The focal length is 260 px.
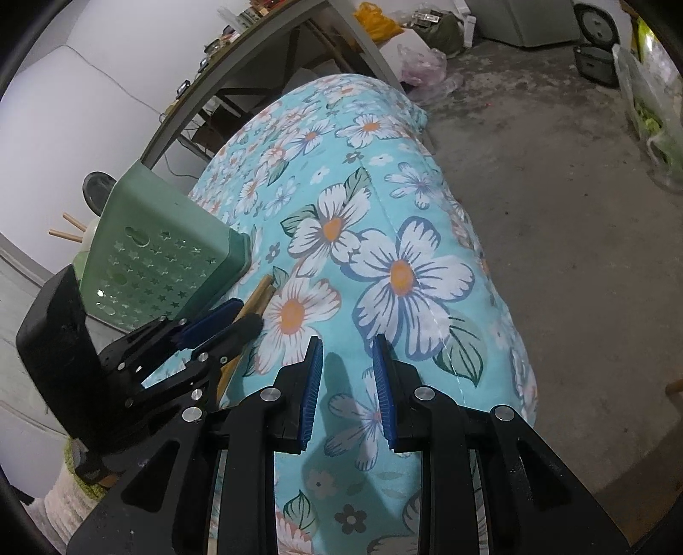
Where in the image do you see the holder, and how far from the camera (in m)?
[158, 256], 0.182 m

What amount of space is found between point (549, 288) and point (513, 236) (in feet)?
0.557

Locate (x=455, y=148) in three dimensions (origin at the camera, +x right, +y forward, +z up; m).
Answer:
(0.385, 0.810, 0.479)

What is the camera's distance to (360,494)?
91 mm

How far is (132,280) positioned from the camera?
0.606ft

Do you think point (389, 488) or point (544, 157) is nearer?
point (389, 488)

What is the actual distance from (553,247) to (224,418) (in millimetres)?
710

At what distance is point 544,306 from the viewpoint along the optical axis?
0.475 m

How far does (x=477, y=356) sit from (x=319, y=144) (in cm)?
22.7

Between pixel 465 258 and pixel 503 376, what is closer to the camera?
pixel 503 376

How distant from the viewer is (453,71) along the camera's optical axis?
0.997 meters

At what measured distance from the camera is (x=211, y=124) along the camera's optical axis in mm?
1273

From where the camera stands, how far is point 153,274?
19.1 cm

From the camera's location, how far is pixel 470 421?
0.218ft

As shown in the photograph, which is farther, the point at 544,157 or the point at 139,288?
the point at 544,157

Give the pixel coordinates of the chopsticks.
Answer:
[261,288]

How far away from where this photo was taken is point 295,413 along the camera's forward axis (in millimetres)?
74

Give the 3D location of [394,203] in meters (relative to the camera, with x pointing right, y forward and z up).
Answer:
(0.027, 0.148, 0.046)

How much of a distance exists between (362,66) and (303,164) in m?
1.428

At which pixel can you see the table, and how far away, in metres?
(427, 179), 0.166 metres
